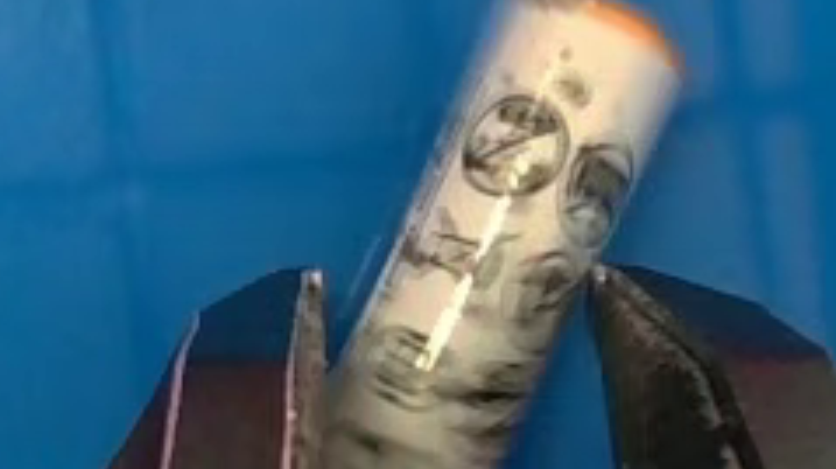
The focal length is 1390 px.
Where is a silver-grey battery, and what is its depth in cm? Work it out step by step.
Position in the image: (494, 278)
Edges: (386, 268), (553, 342)
Span in the image = √((553 - 386)² + (342 - 268)²) = 183 px
True span ≈ 1.4 cm
Distance = focal length · true span / span in the image = 1390 · 1.4 / 183 = 10.6 cm
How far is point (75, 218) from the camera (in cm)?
11.2
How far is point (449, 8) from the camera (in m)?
0.115
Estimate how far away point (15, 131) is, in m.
0.111
